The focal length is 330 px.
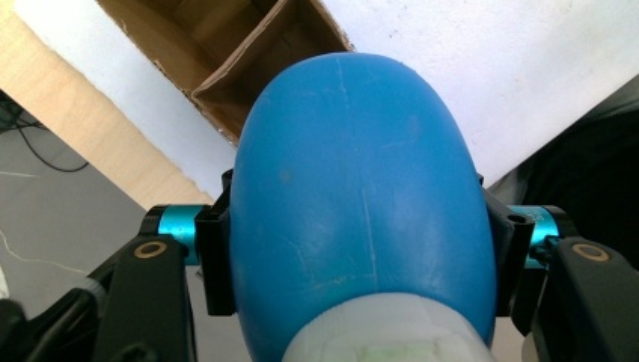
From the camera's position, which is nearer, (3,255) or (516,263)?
(516,263)

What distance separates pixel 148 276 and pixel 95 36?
403 mm

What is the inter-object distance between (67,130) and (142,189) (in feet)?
0.36

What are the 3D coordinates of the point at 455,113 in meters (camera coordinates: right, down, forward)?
(0.159, -0.079, 0.382)

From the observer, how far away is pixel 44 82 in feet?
1.23

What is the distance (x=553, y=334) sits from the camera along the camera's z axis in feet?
0.23

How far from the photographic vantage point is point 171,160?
40.4cm

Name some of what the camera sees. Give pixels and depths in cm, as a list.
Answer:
- bottle [362,204]: 6.7 cm

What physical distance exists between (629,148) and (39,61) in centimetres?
73.8

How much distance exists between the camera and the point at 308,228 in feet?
0.22

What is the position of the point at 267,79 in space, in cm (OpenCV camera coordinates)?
(-5.8, -11.3, 36.2)

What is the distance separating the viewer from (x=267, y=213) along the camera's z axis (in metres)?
0.07

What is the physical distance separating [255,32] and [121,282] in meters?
0.18

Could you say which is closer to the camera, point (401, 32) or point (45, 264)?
point (401, 32)

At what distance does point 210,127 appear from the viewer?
1.275 ft

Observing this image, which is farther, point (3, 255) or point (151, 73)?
point (3, 255)

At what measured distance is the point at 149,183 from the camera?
413mm

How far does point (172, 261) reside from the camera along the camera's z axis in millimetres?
68
